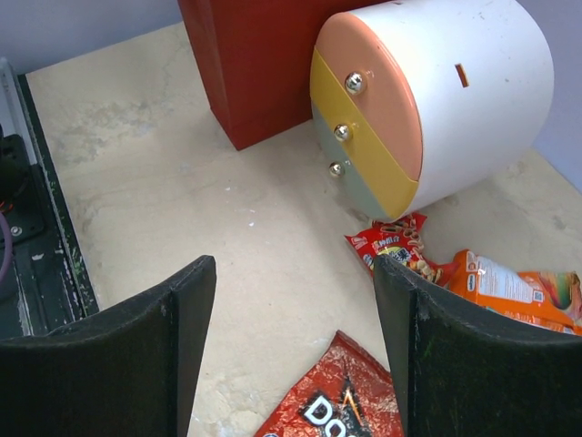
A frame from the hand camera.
1. does the spot at pixel 477,356 sit further than 4 cm away from the lens
[A] Yes [B] No
[A]
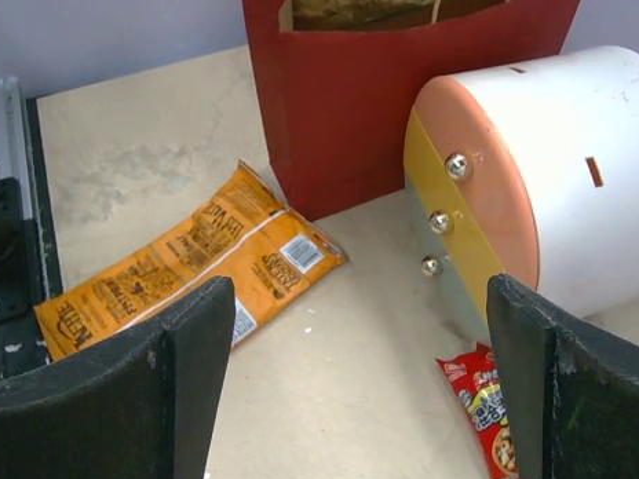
2. does the spot at pixel 303,361 sit further than 80 cm away from the lens
[A] No [B] Yes
[A]
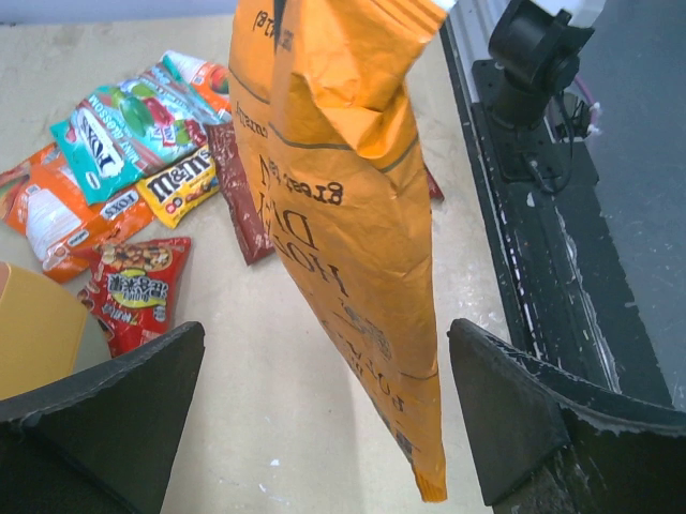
3. does the spot at pixel 25,230 sit further than 90 cm away from the lens
[A] No [B] Yes
[A]
